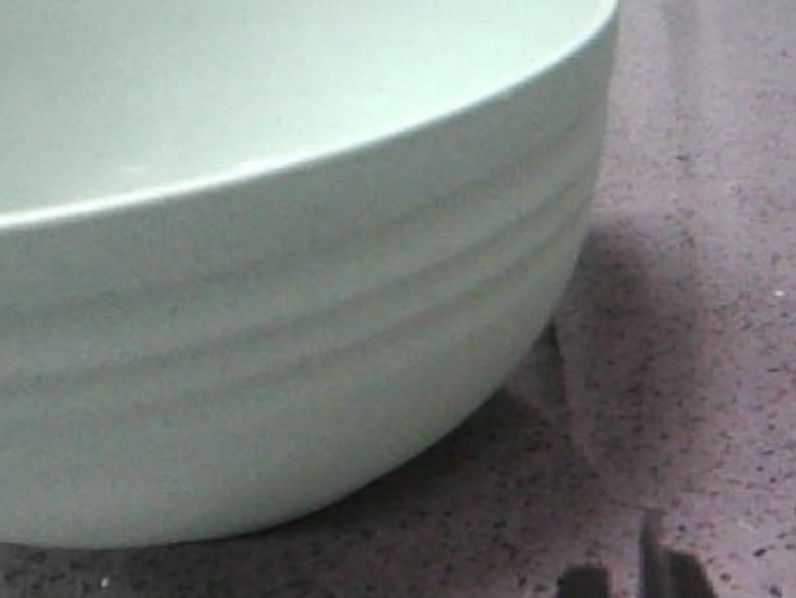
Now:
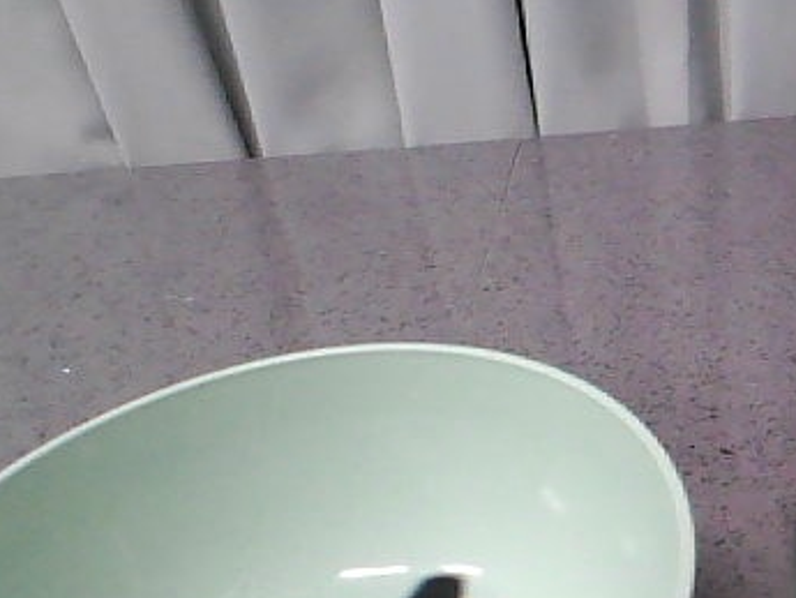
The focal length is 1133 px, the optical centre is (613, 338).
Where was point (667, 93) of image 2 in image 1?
out of view
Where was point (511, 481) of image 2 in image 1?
[434, 81]
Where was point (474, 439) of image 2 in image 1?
[394, 38]
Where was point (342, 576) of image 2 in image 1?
hidden
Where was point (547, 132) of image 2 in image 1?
out of view
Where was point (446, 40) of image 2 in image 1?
out of view
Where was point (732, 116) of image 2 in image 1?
out of view
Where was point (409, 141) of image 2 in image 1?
out of view
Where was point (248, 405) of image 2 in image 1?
out of view
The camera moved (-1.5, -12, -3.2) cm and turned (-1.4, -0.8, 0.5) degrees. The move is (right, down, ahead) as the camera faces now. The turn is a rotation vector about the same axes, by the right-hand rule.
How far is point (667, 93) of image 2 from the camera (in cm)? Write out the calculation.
In image 1: out of view, so can't triangulate
Depth: about 74.1 cm
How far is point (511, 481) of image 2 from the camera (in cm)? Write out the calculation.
In image 1: (434, 81)
Lens distortion: small
Without the rotation = (434, 81) rotated by (1.4, 0.8, -0.5) degrees = (447, 54)
Disparity in y = 54 - 481 = -427 px
Pixels from centre = 54 - 338 = -284 px
Depth = (focal length * move down - pixels from centre * move ahead) / disparity = (1133 * (-12) - (-284) * (-3.2)) / (-427) = (-13596 - 908.8) / (-427) = -14504.8 / (-427) = 34.0 cm
